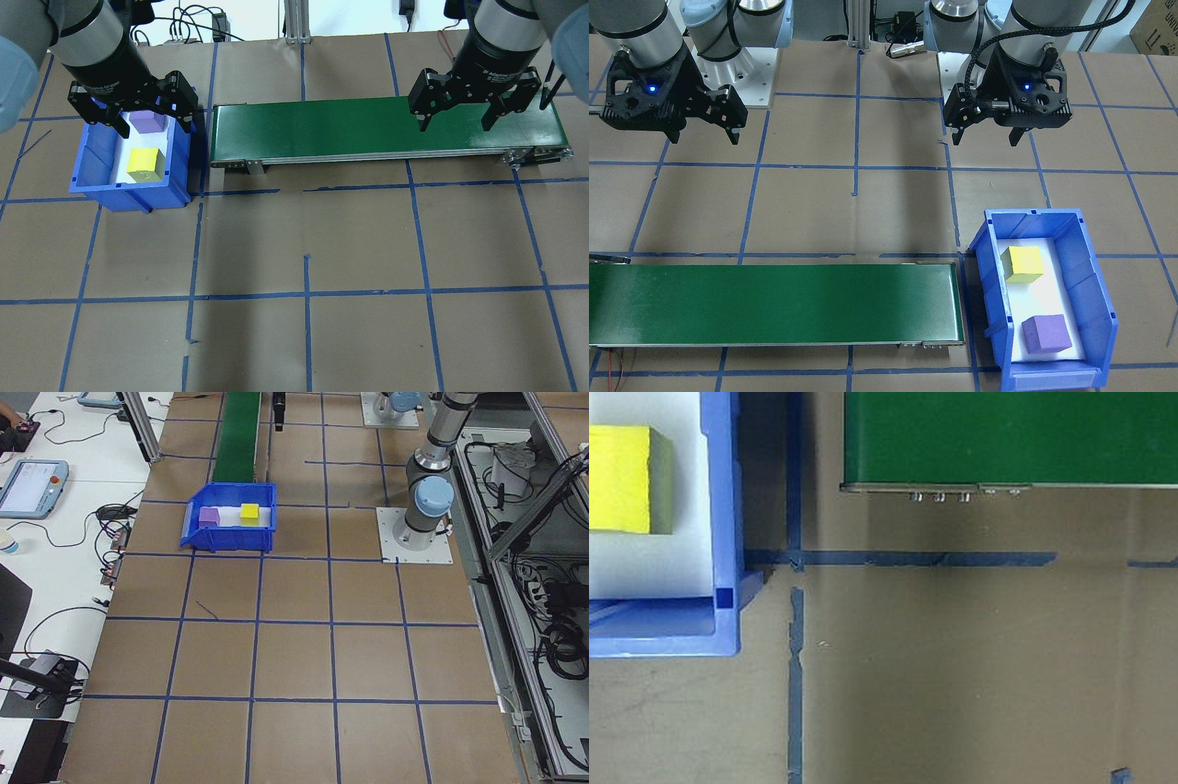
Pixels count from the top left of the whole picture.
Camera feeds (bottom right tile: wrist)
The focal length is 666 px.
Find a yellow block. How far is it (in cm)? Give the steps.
Position in the image: (601, 477)
Endpoints: (603, 529), (605, 425)
Apparent size = √((605 − 603)² + (529 − 425)²) = 104 px
Physical size ≈ 5.9 cm
Distance = focal length × physical size / apparent size = 666 × 5.9 / 104 = 37.8 cm
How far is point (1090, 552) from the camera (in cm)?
47.5
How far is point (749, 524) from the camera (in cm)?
46.9
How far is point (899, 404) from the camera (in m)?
0.388
